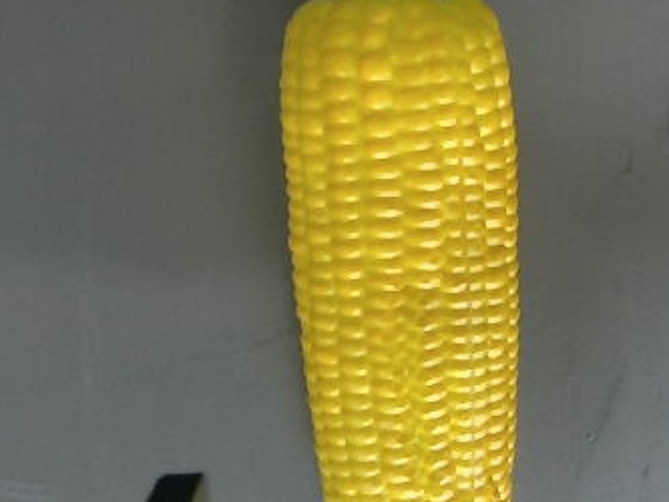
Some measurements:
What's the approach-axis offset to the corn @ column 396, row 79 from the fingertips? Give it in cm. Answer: 3.2
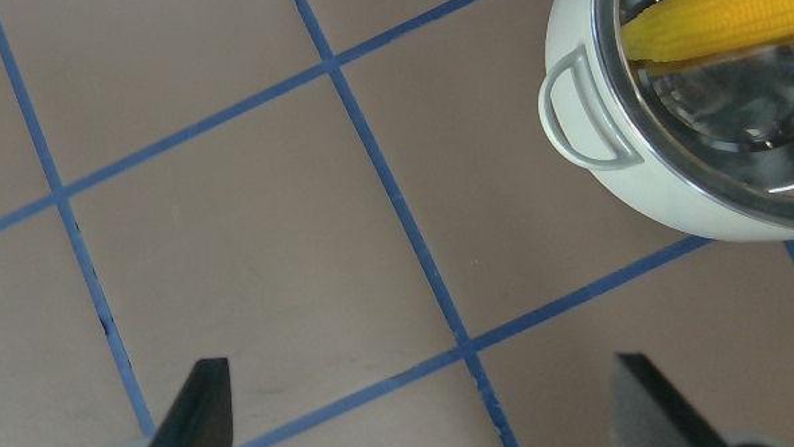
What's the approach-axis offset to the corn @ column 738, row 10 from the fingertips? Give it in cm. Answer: 22.2
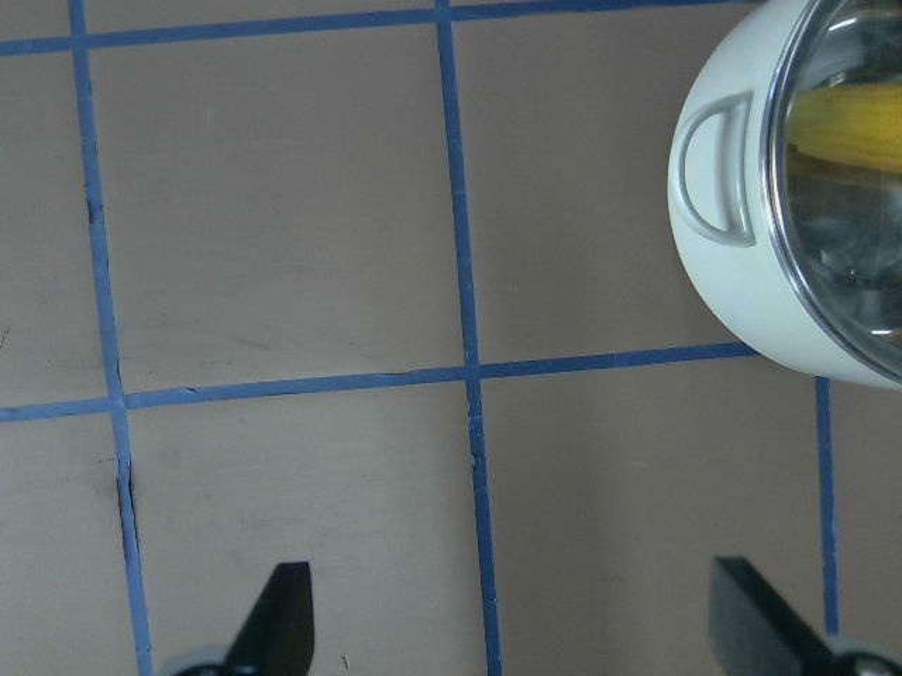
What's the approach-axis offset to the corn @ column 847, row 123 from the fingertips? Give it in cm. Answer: 20.8
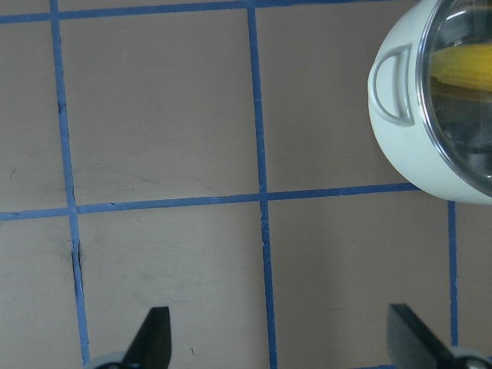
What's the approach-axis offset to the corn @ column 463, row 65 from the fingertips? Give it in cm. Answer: 21.5
